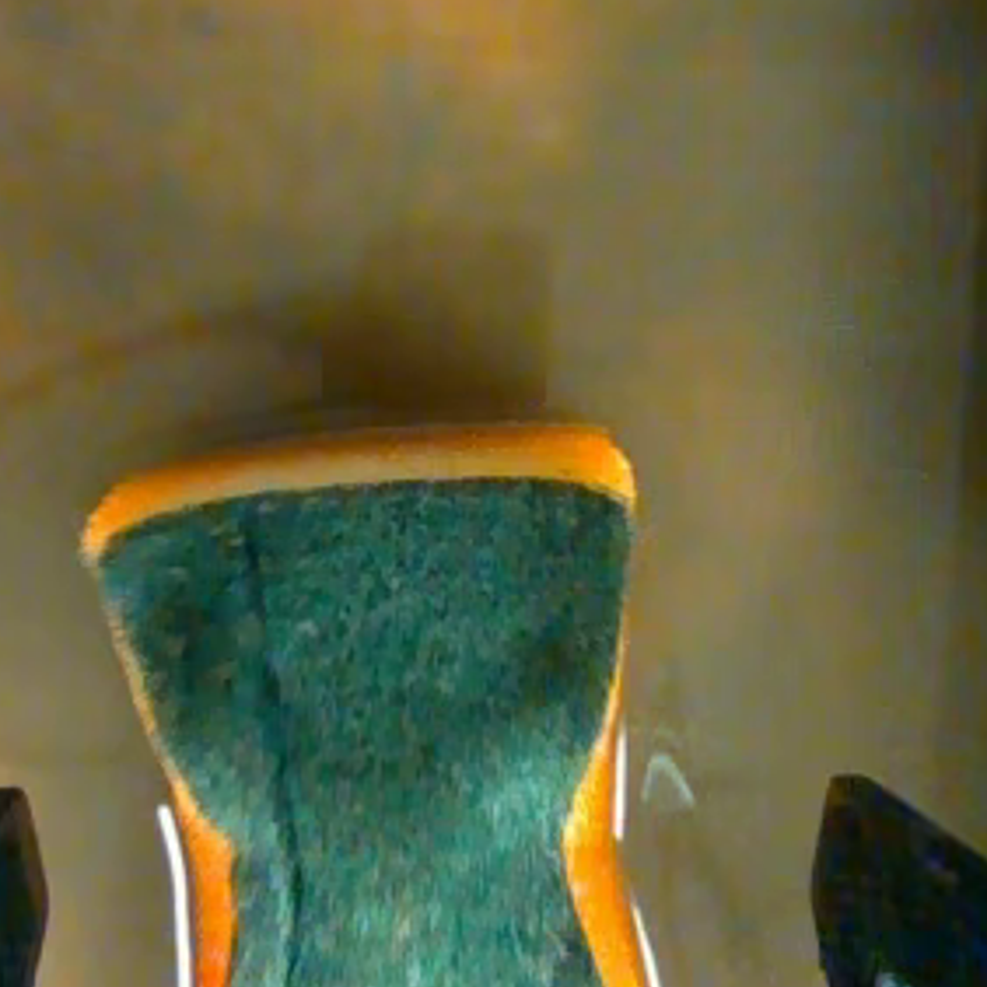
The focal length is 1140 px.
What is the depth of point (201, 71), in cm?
13.4
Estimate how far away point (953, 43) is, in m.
0.134
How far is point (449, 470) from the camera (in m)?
0.110
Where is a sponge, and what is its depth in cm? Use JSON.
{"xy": [358, 582], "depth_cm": 11.0}
